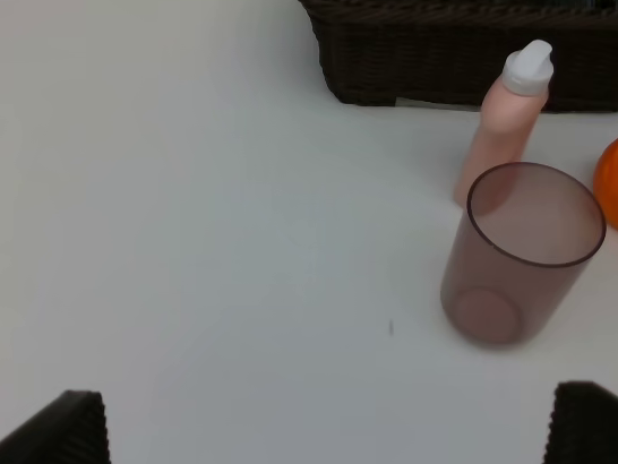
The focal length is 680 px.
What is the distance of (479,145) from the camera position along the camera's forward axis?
1.434ft

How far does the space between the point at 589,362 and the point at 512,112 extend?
0.507 ft

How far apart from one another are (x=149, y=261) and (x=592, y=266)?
0.286 meters

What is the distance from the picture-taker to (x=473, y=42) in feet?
1.519

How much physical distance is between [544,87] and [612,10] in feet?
0.317

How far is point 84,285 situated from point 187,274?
0.203 feet

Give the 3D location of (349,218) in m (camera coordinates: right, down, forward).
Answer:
(0.027, -0.009, 0.464)

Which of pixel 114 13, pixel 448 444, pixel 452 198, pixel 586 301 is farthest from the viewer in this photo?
pixel 114 13

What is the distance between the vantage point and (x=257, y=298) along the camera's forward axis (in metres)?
0.423

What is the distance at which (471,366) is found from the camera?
0.404 metres

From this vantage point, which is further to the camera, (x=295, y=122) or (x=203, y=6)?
(x=203, y=6)

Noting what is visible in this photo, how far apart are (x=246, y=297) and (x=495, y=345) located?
153mm

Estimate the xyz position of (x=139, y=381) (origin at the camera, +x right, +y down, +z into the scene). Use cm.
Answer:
(-9.5, 8.4, 38.7)

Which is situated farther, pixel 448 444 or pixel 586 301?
pixel 586 301

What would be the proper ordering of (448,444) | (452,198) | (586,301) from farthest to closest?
1. (452,198)
2. (586,301)
3. (448,444)

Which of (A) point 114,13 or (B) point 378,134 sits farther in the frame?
(A) point 114,13

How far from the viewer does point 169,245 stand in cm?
44.3

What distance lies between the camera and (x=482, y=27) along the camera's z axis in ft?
1.464

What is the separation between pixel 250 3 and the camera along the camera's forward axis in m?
0.595

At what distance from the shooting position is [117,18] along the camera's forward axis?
1.878ft

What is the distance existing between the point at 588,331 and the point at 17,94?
1.407ft

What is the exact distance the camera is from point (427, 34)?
45.9 cm

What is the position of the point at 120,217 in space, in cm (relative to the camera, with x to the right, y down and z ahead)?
(-12.4, -0.9, 45.4)
